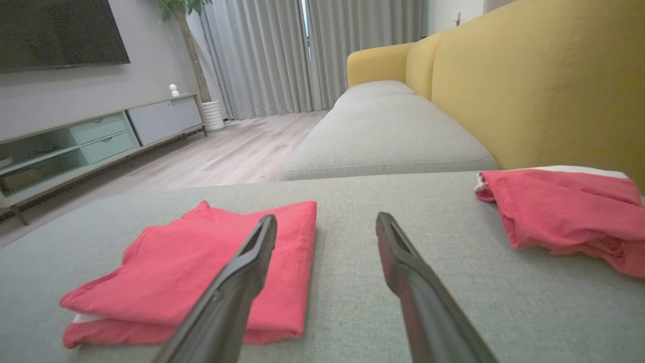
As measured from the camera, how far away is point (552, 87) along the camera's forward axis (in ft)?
1.439

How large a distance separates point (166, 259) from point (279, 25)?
385.5cm

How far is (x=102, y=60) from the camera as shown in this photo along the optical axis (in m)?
2.034

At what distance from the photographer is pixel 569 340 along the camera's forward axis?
0.526 ft

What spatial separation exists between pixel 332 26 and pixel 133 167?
110.83 inches

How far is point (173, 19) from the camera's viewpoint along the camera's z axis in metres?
2.883

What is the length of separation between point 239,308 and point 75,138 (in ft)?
7.779

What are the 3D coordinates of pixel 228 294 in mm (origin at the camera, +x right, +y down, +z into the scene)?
(-27, 26, 70)

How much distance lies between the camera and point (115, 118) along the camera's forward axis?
1916 millimetres

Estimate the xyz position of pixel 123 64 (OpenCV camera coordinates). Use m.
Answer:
(-1.919, -1.322, 2.305)

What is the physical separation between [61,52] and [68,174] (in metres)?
0.957

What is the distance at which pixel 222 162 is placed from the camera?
1.937 m

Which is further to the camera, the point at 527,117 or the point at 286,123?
the point at 286,123

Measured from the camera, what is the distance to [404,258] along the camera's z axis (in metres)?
0.082

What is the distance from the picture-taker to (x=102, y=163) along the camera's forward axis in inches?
72.16

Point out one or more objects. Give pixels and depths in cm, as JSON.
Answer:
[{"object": "garment", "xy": [201, 262], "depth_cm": 22.2}]

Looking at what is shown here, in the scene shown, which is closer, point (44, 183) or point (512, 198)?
point (512, 198)

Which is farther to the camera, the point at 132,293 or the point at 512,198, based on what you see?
the point at 512,198
